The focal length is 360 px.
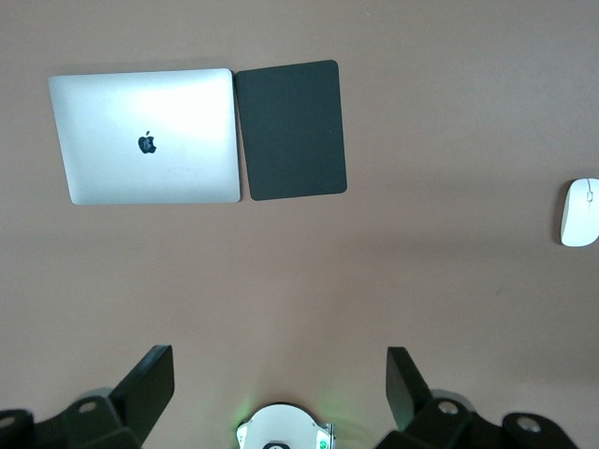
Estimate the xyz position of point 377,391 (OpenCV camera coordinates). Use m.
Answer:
(0.147, 0.318, 0.704)

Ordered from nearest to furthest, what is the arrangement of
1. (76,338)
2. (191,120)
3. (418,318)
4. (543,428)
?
(543,428)
(191,120)
(418,318)
(76,338)

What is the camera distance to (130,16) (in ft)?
1.83

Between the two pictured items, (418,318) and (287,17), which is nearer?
(287,17)

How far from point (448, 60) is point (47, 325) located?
2.843 ft

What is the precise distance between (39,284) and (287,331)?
482mm

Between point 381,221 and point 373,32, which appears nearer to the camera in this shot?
point 373,32

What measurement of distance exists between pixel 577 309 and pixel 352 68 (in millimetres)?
572

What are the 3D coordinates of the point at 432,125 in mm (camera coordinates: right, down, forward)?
(207, -163, 573)

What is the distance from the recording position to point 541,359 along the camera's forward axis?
0.67 meters

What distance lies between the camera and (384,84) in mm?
562

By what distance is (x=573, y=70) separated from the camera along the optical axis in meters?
0.54

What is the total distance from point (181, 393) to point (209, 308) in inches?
8.10

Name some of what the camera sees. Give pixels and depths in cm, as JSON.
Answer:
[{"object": "mouse", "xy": [580, 212], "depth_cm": 57.2}]

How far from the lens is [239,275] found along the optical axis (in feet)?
2.16

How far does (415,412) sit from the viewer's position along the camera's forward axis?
114mm

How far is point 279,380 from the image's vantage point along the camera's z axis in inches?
27.94

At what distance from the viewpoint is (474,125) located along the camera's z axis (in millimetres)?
569
